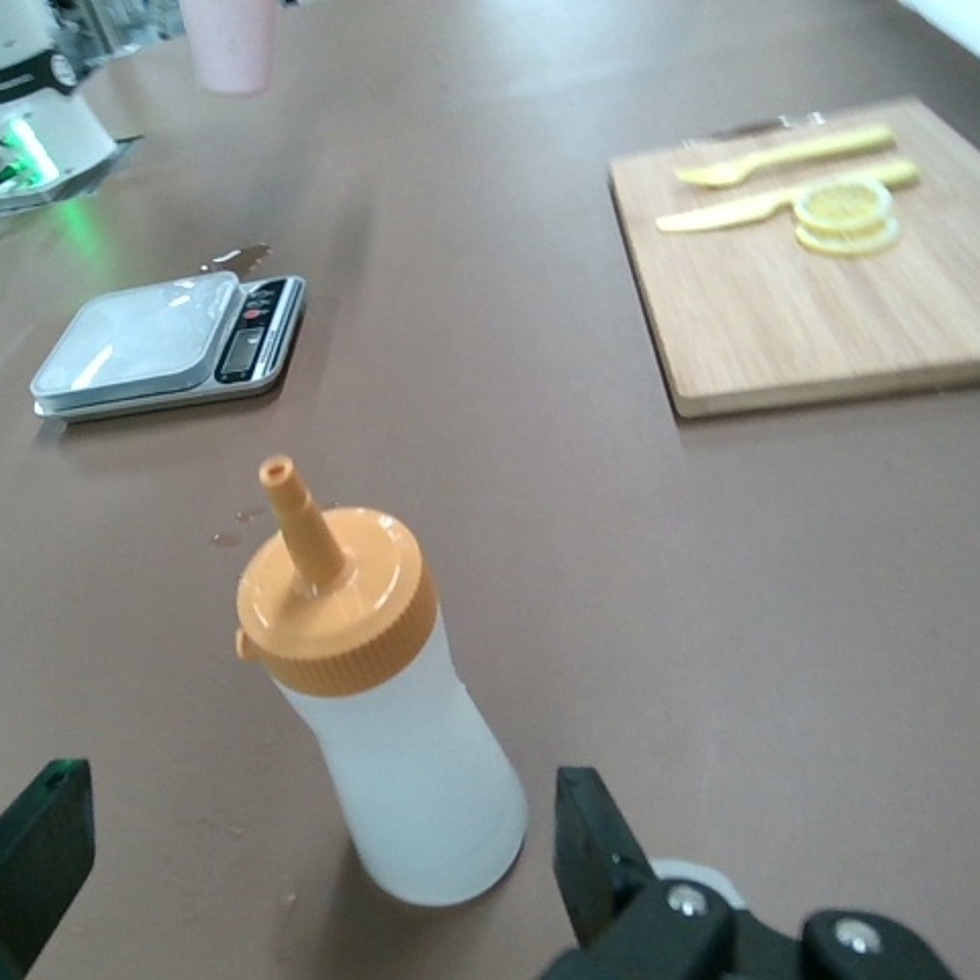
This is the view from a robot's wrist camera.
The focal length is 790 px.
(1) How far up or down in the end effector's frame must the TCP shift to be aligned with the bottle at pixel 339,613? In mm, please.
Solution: The up/down offset of the bottle at pixel 339,613 from the tool axis, in the tool frame, is 24 millimeters up.
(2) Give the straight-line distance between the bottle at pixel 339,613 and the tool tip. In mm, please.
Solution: The separation between the fingertips and the bottle at pixel 339,613 measures 49 millimeters.
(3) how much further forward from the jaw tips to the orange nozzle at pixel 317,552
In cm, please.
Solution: For the fingertips to be even with the orange nozzle at pixel 317,552, the arm must advance 4.5 centimeters.
